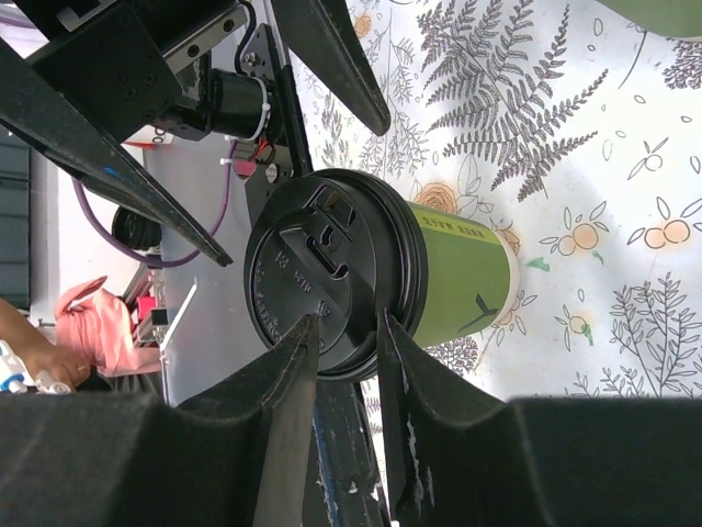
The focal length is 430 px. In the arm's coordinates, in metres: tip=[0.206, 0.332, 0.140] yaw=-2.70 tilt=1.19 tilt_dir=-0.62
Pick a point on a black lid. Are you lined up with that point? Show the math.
Black lid: pixel (335, 251)
Going straight down, the gripper lands at: (361, 323)
Error right in the picture: about -0.011 m
Error up in the picture: about 0.026 m
Picture right, in the arm's axes = (cos(yaw), sin(yaw)) = (cos(-2.70), sin(-2.70)) = (-0.904, -0.427)
Picture up, in the arm's axes = (-sin(yaw), cos(yaw)) = (0.427, -0.904)
Move = error right * picture right + error up * picture up = -0.011 * (-0.904, -0.427) + 0.026 * (0.427, -0.904) = (0.021, -0.019) m
Goal = tip + move = (0.206, 0.332) + (0.021, -0.019) = (0.227, 0.313) m
Distance to move = sqrt(0.021^2 + (-0.019)^2) = 0.028 m
Lined up (within 0.02 m)? 0.028 >= 0.02, so no
